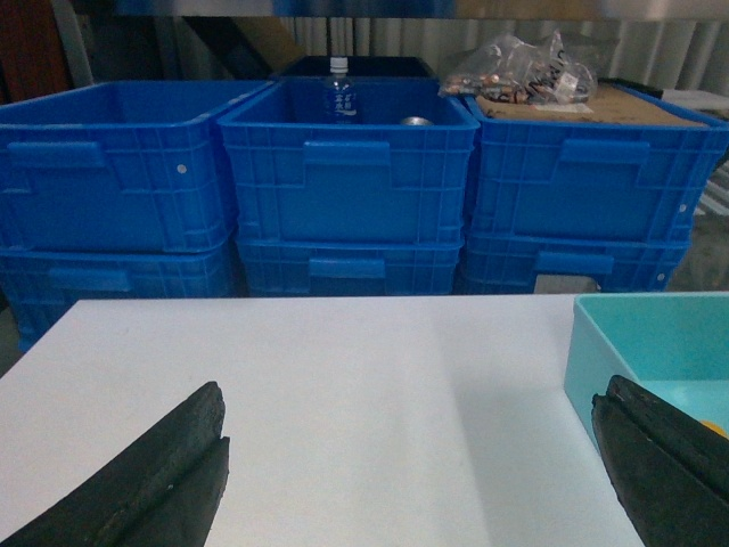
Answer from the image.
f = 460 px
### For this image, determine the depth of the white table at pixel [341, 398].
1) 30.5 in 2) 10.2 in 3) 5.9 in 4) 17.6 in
4

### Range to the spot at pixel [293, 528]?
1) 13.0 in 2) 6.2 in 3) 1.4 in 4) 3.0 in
1

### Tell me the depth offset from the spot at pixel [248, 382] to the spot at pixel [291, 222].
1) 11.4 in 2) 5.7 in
2

